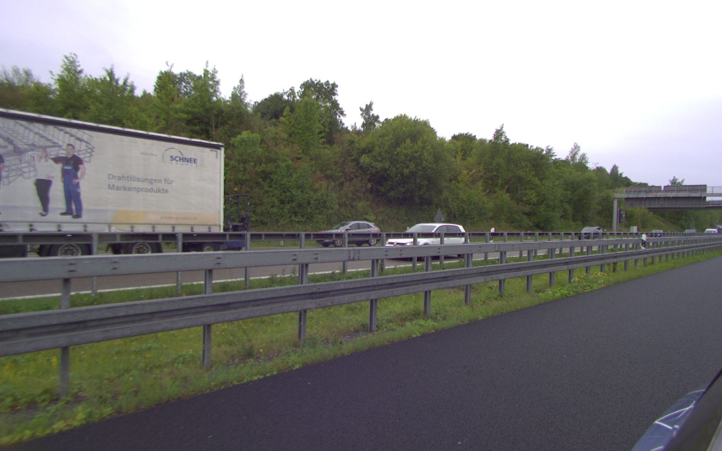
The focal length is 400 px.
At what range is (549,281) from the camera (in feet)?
35.8

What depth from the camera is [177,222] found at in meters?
12.6

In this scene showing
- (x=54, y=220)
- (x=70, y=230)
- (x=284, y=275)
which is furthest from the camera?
(x=54, y=220)

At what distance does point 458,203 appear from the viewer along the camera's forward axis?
147 ft

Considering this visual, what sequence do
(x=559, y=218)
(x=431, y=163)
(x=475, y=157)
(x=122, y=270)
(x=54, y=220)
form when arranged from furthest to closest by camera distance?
1. (x=475, y=157)
2. (x=559, y=218)
3. (x=431, y=163)
4. (x=54, y=220)
5. (x=122, y=270)

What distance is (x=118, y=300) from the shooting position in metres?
6.53

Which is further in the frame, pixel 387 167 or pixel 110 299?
pixel 387 167

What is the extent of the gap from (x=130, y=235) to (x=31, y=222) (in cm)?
561

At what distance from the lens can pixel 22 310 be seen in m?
5.60

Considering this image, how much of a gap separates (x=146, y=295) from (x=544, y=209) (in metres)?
58.6

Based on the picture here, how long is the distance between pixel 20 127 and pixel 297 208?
22.6 meters

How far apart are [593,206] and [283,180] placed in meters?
71.0

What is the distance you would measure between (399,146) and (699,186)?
2204 inches

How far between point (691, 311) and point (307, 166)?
27968 mm

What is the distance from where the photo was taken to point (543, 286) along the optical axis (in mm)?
10284

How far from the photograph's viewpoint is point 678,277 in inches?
485

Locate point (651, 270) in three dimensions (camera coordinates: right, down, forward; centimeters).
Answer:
(1033, 154, 1444)

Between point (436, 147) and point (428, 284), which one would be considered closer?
point (428, 284)

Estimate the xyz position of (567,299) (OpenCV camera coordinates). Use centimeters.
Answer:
(436, 151, 853)

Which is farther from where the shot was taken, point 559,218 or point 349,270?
point 559,218

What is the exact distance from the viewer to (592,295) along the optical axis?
8958mm

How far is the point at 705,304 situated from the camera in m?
8.03

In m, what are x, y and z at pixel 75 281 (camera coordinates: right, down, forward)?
(-2.67, 0.51, 3.63)
